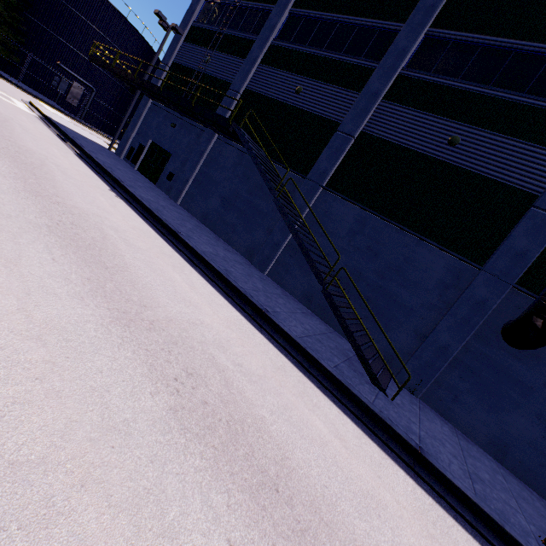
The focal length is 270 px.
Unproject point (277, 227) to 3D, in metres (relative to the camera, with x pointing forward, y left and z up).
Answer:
(13.35, -0.23, 2.23)

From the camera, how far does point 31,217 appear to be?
5.66 m

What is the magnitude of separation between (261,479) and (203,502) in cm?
86

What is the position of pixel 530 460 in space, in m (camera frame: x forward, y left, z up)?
(8.29, -7.81, -5.69)

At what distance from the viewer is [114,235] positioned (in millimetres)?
7418

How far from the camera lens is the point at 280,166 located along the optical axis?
14039 millimetres

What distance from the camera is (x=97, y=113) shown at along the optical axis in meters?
33.7

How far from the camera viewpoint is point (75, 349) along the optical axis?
3436 mm

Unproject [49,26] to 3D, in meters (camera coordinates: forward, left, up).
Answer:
(27.72, 22.65, 24.99)

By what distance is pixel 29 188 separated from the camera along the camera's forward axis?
22.6 feet

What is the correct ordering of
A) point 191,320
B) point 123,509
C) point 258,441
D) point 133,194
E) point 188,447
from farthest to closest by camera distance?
point 133,194 → point 191,320 → point 258,441 → point 188,447 → point 123,509

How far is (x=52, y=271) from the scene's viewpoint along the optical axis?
14.8ft

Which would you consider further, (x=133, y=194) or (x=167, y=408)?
(x=133, y=194)

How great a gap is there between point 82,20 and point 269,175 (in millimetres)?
33890

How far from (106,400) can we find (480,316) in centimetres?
1074

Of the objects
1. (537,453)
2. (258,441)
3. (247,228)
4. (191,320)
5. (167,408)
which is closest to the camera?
(167,408)

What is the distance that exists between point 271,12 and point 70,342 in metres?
20.0

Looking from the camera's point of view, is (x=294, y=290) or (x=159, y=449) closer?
(x=159, y=449)

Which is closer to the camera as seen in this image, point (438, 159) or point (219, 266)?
point (219, 266)

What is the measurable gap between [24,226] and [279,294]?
820cm

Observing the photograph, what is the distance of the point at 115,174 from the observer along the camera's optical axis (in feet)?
45.3

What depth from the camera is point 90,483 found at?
7.62 ft

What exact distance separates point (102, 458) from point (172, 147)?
765 inches
